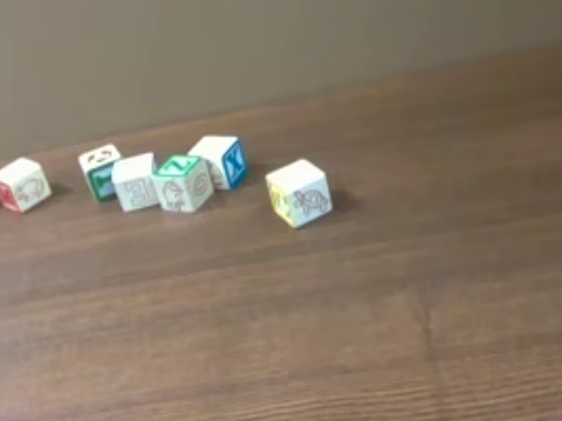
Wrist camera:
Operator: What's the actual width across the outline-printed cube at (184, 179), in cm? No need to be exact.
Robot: 4 cm
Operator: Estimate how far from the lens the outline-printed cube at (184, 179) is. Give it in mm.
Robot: 486 mm
